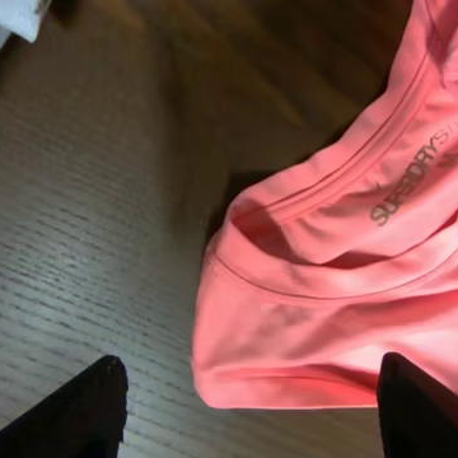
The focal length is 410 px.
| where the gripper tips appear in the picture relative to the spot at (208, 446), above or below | above |
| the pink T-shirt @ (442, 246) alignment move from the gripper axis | right: 9.8 cm / down: 2.4 cm |
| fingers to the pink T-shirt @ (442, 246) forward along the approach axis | 10.8 cm |
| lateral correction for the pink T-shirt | right: 9.8 cm |
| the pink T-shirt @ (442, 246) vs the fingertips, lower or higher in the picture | higher |
